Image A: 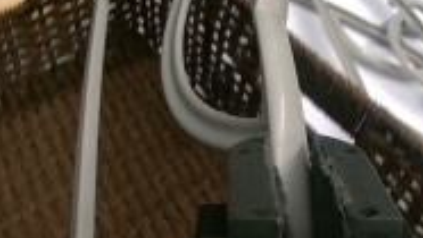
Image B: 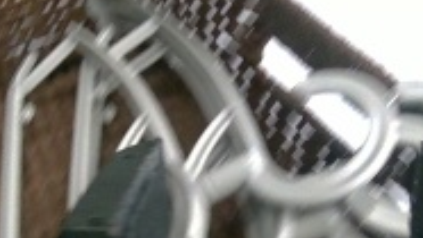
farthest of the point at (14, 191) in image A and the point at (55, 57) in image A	point at (55, 57) in image A
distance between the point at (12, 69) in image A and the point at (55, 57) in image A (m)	0.034
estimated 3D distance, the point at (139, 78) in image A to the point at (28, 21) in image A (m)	0.092
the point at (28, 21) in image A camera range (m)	0.366
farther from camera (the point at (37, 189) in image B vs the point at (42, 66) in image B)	point at (42, 66) in image B
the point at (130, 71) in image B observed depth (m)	0.324
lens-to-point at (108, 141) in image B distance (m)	0.313
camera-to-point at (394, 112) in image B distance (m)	0.199
